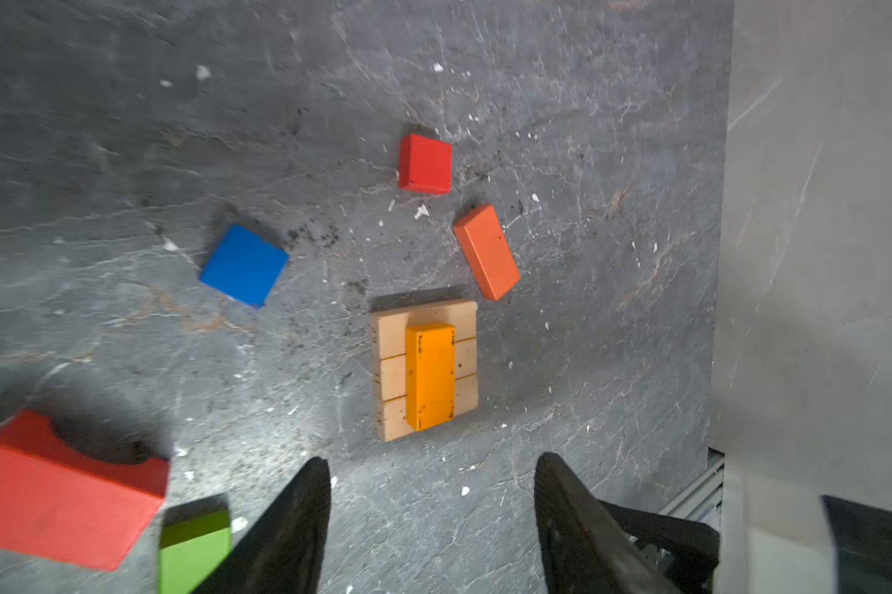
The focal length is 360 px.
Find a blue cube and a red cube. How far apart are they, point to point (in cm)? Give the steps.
Blue cube: at (243, 268), depth ~ 17.2 cm
Red cube: at (425, 156), depth ~ 22.2 cm
Gap across the image ~ 10.8 cm
Depth gap = 22.2 - 17.2 = 5.0 cm
Distance = sqrt(gap across the image**2 + depth gap**2) = sqrt(10.8**2 + 5.0**2) = 11.9 cm
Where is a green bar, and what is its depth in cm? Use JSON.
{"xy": [196, 540], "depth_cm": 17.0}
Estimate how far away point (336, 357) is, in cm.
21.6
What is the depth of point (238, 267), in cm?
17.1
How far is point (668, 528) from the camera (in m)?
0.194
